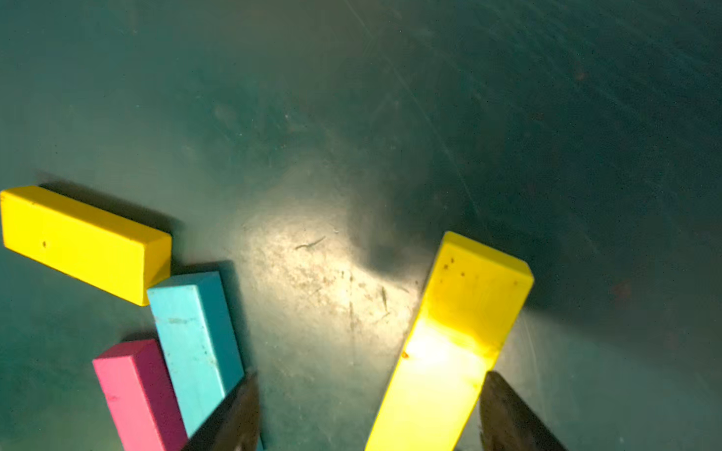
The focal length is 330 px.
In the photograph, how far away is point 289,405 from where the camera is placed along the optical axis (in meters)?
0.158

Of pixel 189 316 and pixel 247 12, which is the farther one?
pixel 189 316

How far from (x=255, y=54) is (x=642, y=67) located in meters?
0.127

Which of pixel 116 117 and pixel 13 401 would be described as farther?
pixel 13 401

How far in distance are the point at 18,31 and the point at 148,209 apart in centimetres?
10.2

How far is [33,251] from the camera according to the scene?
162 mm

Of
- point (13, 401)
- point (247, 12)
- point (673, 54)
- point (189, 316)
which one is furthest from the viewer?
point (13, 401)

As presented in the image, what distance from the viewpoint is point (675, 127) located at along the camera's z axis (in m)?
0.094

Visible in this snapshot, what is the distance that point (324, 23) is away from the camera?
4.56 inches

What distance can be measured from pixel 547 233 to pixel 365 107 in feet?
0.240

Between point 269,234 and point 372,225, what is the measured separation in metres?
0.046

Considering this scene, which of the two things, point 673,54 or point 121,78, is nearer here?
point 673,54

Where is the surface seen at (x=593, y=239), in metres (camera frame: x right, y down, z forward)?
(0.074, 0.004, 0.106)

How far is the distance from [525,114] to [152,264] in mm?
160

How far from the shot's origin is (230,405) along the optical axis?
0.082 metres

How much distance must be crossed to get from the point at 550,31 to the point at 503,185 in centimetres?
4.4

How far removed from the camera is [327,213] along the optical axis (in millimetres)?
131

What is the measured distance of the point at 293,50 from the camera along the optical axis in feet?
0.397

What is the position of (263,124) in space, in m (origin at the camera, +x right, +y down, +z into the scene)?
(-0.039, -0.038, 0.131)

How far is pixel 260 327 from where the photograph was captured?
15.3 cm

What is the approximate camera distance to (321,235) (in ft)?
0.440

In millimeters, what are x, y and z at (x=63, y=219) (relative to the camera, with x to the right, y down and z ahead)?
(-136, -3, 152)

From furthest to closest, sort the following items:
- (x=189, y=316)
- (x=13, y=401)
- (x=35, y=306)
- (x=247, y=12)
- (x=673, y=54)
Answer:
1. (x=13, y=401)
2. (x=35, y=306)
3. (x=189, y=316)
4. (x=247, y=12)
5. (x=673, y=54)
